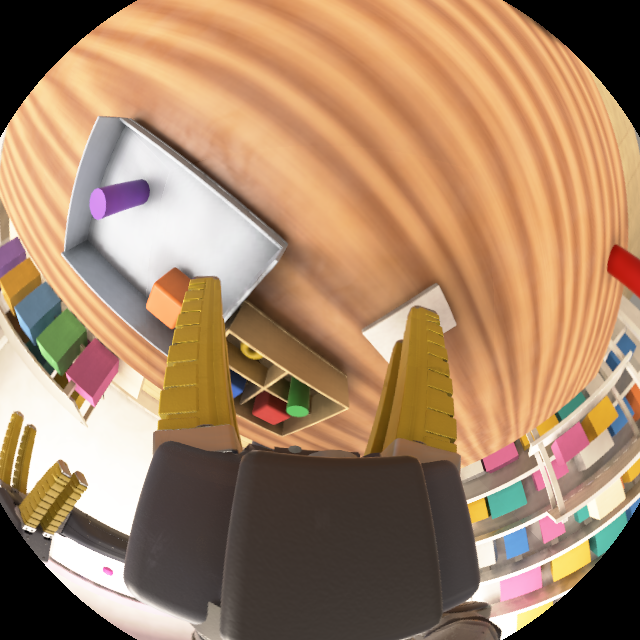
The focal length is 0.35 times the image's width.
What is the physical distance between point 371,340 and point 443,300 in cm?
8.4

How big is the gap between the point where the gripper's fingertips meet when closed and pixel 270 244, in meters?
0.075

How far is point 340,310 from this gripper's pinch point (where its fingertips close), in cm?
7.1

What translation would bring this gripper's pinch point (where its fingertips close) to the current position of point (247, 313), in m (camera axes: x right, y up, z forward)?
(-0.063, 0.004, 0.050)

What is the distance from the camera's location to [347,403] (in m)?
0.229

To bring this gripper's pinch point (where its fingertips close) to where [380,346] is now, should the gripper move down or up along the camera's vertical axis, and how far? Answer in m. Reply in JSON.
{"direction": "down", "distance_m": 0.030}

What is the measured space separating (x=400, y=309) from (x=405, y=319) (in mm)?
13

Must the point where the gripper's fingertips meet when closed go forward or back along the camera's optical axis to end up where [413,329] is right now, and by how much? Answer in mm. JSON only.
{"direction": "back", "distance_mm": 33}

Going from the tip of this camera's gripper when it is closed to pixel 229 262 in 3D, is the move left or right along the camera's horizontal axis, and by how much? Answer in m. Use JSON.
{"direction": "left", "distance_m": 0.076}

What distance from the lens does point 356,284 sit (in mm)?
197

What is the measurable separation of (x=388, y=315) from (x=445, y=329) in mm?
70

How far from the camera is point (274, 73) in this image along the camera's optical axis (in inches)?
3.53

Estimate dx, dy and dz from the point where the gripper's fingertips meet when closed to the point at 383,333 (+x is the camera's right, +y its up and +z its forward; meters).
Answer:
(0.068, -0.016, 0.071)

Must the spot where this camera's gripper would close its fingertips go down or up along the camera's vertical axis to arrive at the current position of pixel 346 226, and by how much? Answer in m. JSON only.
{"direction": "up", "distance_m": 0.073}

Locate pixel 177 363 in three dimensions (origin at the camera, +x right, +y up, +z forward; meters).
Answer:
(-0.052, -0.016, 0.068)

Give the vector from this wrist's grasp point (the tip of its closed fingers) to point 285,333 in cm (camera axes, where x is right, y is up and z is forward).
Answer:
(-3.1, -1.6, 7.6)

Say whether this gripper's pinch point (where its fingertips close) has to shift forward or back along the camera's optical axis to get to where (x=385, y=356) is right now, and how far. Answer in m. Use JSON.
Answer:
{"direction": "forward", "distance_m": 0.090}

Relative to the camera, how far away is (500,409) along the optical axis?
34.5 centimetres

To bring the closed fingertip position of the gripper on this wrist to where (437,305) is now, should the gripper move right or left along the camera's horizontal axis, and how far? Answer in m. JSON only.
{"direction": "right", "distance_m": 0.119}

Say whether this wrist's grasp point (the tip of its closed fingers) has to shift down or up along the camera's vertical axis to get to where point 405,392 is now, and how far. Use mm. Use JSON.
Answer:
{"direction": "down", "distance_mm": 30}
